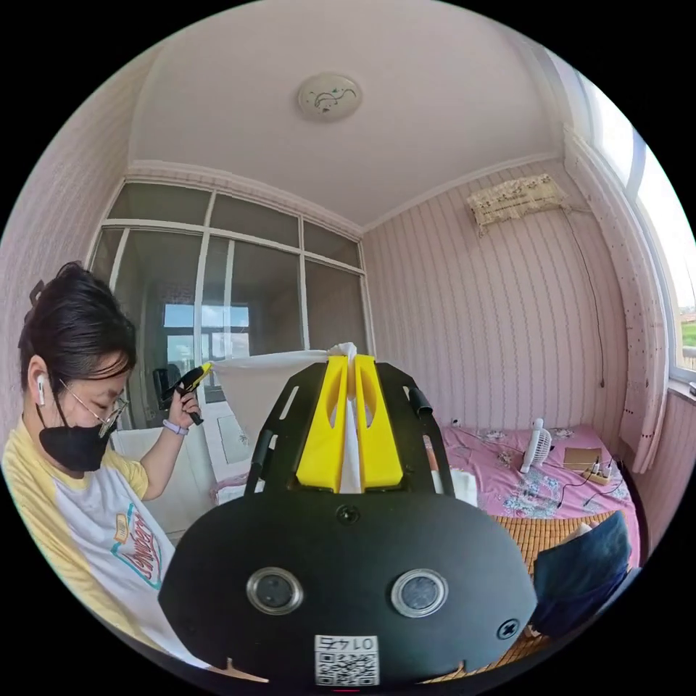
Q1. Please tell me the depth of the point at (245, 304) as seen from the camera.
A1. 1.707 m.

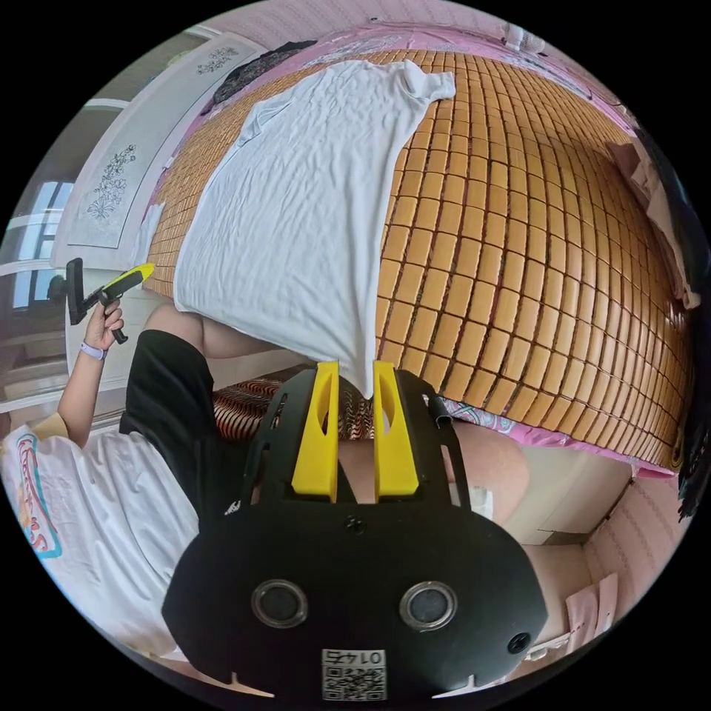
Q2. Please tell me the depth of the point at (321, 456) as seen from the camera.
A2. 0.067 m.

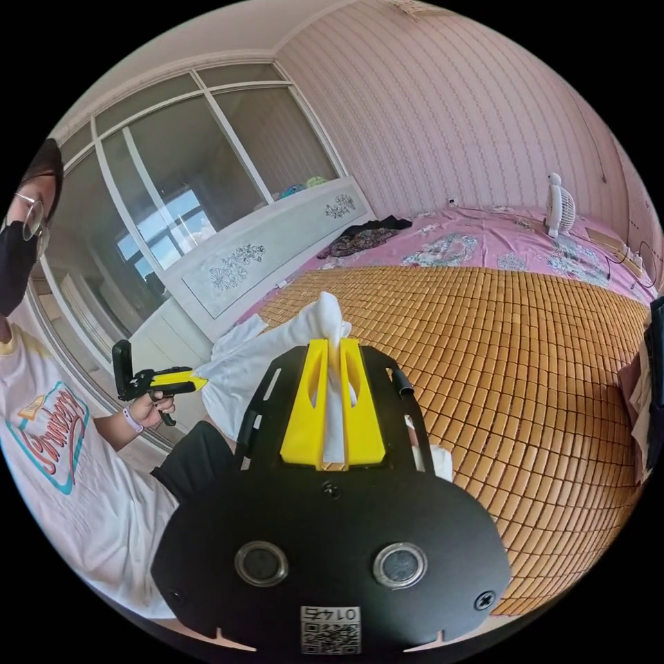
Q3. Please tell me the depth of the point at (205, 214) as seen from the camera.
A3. 1.142 m.

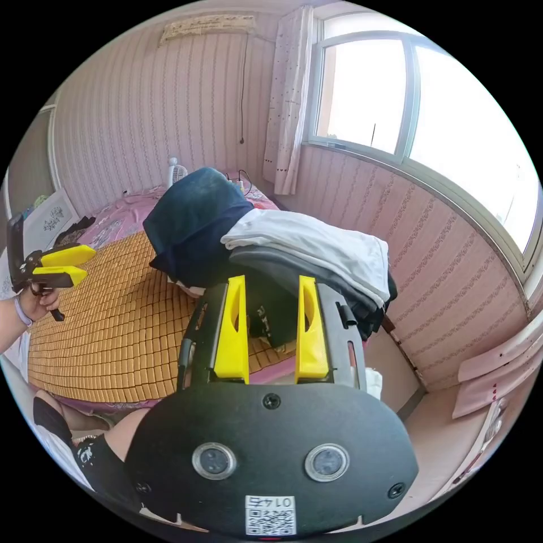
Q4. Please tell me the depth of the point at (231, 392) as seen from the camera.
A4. 0.046 m.

